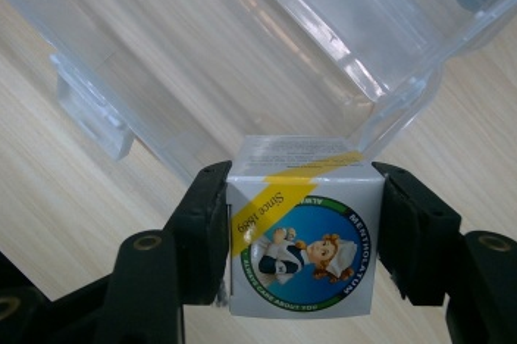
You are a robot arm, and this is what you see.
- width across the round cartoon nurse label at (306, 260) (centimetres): 3.6
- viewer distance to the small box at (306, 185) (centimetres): 8.7
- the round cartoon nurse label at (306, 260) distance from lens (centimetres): 9.1
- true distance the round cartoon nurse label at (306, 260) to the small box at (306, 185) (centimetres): 2.2
